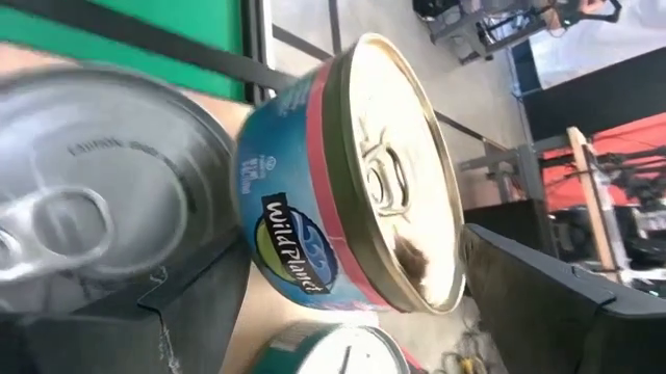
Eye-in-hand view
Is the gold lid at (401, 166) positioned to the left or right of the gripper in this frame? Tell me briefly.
To grasp the gold lid at (401, 166), the jaws have to slide right.
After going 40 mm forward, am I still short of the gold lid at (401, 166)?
no
